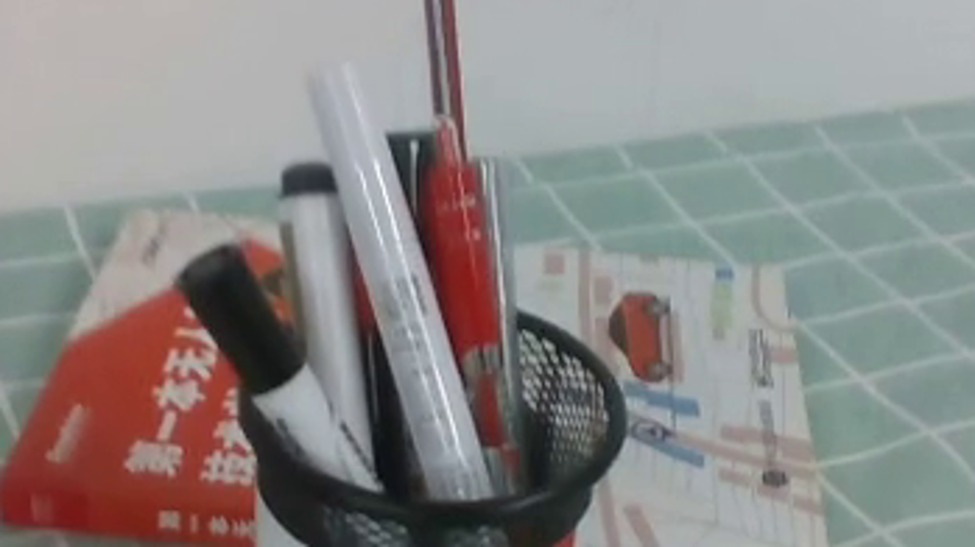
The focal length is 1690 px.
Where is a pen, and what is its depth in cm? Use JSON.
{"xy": [317, 244], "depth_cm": 39.7}
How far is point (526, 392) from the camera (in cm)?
42.4
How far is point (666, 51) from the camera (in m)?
0.72
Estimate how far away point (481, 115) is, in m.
0.71
